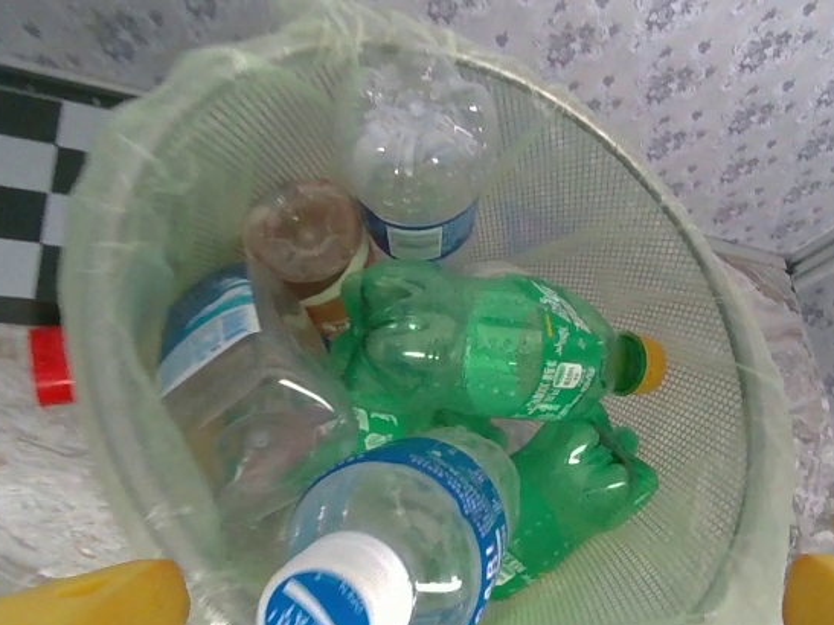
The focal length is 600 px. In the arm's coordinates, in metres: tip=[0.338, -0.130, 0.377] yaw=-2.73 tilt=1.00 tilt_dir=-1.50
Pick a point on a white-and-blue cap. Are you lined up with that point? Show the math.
White-and-blue cap: pixel (386, 552)
Going straight down, the gripper lands at: (386, 613)
Error right in the picture ≈ 0.003 m
Error up in the picture ≈ 0.015 m
Picture right, in the arm's axes = (cos(yaw), sin(yaw)) = (cos(-2.73), sin(-2.73)) = (-0.916, -0.400)
Picture up, in the arm's axes = (-sin(yaw), cos(yaw)) = (0.400, -0.916)
Move = error right × picture right + error up × picture up = 0.003 × (-0.916, -0.400) + 0.015 × (0.400, -0.916) = (0.003, -0.015) m
Target = tip + move = (0.338, -0.130) + (0.003, -0.015) = (0.341, -0.145) m
Length of the move = √(0.003² + (-0.015)²) = 0.015 m
Lined up (within 0.02 m)? 0.015 < 0.02, so yes
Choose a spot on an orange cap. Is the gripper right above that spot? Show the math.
Orange cap: pixel (653, 365)
Going straight down, the gripper lands at: (386, 613)
Error right in the picture ≈ 0.149 m
Error up in the picture ≈ 0.122 m
Picture right, in the arm's axes = (cos(yaw), sin(yaw)) = (cos(-2.73), sin(-2.73)) = (-0.916, -0.400)
Picture up, in the arm's axes = (-sin(yaw), cos(yaw)) = (0.400, -0.916)
Move = error right × picture right + error up × picture up = 0.149 × (-0.916, -0.400) + 0.122 × (0.400, -0.916) = (-0.088, -0.171) m
Target = tip + move = (0.338, -0.130) + (-0.088, -0.171) = (0.250, -0.301) m
Length of the move = √((-0.088)² + (-0.171)²) = 0.192 m
Lined up (within 0.02 m)? 0.192 ≥ 0.02, so no
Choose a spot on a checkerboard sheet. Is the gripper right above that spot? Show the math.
Checkerboard sheet: pixel (25, 198)
Going straight down, the gripper lands at: (386, 613)
Error right in the picture ≈ -0.176 m
Error up in the picture ≈ 0.264 m
Picture right, in the arm's axes = (cos(yaw), sin(yaw)) = (cos(-2.73), sin(-2.73)) = (-0.916, -0.400)
Picture up, in the arm's axes = (-sin(yaw), cos(yaw)) = (0.400, -0.916)
Move = error right × picture right + error up × picture up = -0.176 × (-0.916, -0.400) + 0.264 × (0.400, -0.916) = (0.267, -0.171) m
Target = tip + move = (0.338, -0.130) + (0.267, -0.171) = (0.605, -0.301) m
Length of the move = √(0.267² + (-0.171)²) = 0.317 m
Lined up (within 0.02 m)? 0.317 ≥ 0.02, so no
